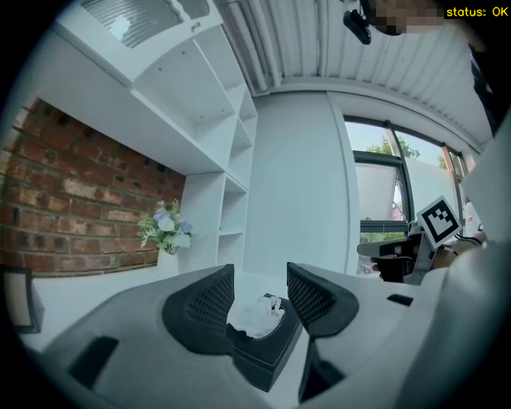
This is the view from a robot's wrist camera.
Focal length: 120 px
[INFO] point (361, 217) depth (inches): 43.7
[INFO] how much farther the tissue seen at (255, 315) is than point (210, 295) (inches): 6.1
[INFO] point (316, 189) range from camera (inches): 36.5
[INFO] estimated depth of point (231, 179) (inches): 21.0
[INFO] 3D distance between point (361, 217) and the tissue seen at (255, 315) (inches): 57.5
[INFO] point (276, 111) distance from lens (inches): 45.9
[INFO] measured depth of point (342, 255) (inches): 31.2
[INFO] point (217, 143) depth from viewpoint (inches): 19.3
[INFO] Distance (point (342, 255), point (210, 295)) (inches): 41.3
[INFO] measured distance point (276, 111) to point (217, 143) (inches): 43.9
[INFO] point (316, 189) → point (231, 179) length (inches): 28.2
